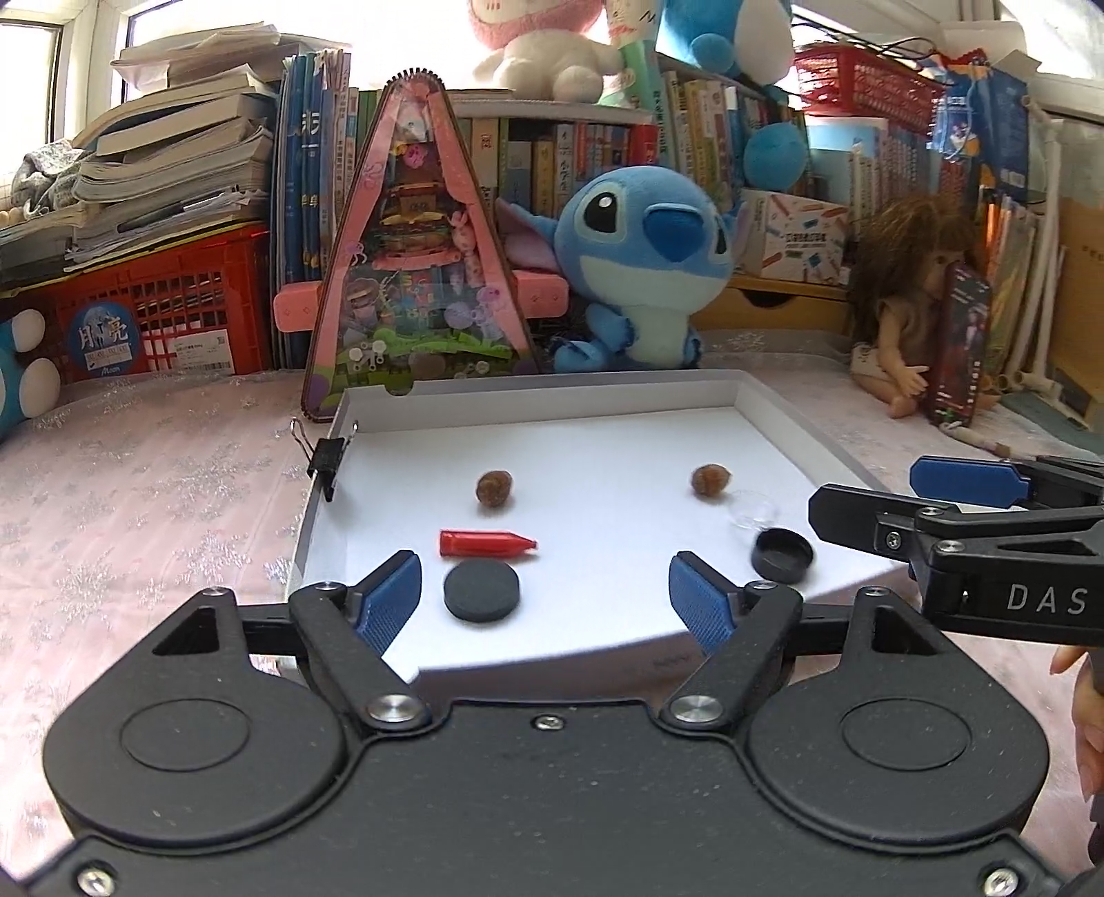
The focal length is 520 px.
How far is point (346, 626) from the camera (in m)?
0.081
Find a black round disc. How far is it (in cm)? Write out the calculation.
Location: (481, 586)
Edge pixels: (444, 590), (519, 590)
Span in the image = 519 - 444 = 75 px
Physical span ~ 3.2 cm
Distance from the camera = focal length * physical span / span in the image = 520 * 3.2 / 75 = 22.2 cm
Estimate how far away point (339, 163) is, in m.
0.369
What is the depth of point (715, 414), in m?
0.384
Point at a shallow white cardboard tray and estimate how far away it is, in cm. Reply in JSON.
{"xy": [599, 452], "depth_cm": 32.8}
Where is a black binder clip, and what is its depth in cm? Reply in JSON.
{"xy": [323, 456], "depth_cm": 24.8}
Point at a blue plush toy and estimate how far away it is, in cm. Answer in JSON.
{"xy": [642, 244], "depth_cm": 34.7}
